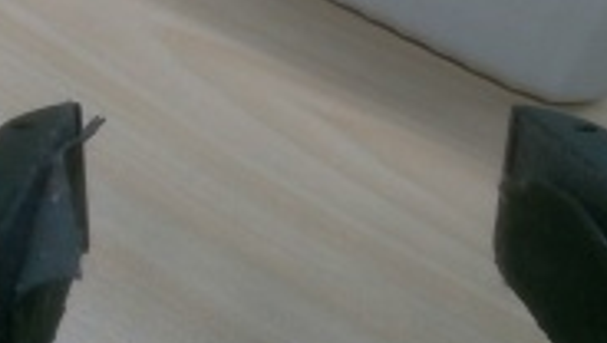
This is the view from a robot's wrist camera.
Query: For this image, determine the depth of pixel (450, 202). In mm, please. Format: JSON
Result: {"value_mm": 171}
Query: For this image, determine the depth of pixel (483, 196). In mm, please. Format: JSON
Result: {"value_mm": 175}
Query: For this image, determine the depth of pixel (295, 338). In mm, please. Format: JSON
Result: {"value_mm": 139}
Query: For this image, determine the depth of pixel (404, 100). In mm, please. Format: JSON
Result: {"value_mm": 192}
